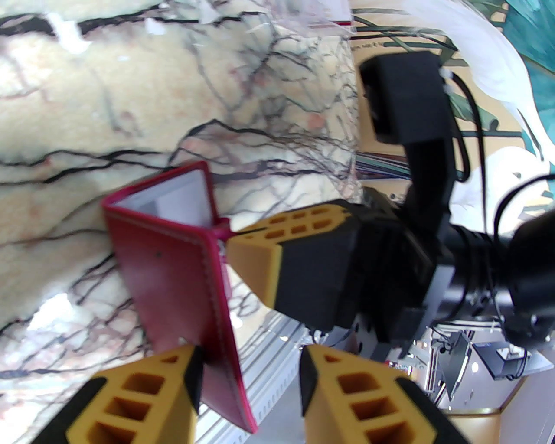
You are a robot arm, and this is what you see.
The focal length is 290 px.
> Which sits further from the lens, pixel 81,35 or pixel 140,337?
pixel 140,337
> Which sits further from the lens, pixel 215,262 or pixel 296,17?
pixel 296,17
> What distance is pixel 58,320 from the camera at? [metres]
0.104 meters
